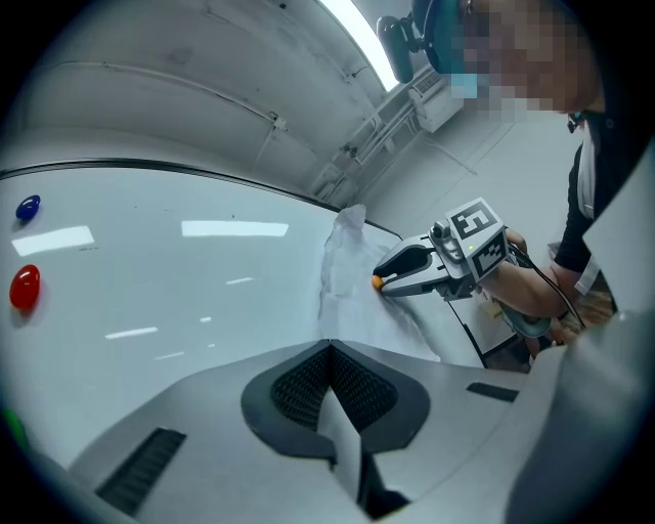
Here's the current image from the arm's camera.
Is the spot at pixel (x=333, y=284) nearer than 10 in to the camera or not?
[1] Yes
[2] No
1

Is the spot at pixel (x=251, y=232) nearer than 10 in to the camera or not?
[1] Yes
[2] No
1

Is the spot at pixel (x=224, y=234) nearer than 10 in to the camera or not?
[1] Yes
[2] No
1

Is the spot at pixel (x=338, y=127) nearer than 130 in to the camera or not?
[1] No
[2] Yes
2

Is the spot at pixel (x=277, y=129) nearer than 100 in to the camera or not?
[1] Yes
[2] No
1

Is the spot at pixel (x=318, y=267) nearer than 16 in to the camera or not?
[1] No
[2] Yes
2

